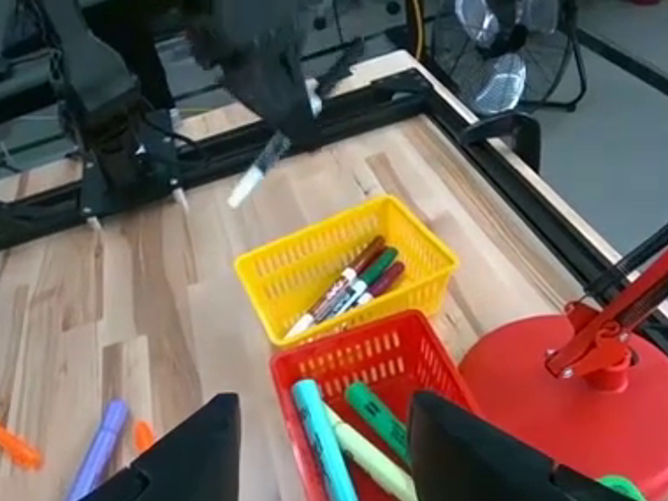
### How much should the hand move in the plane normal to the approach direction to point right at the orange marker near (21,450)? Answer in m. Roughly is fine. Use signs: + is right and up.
(-0.22, -0.21)

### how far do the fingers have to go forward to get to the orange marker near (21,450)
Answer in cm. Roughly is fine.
29

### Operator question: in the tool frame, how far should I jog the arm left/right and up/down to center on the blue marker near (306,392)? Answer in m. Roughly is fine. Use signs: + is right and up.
(0.01, -0.13)

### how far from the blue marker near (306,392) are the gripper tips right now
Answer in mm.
290

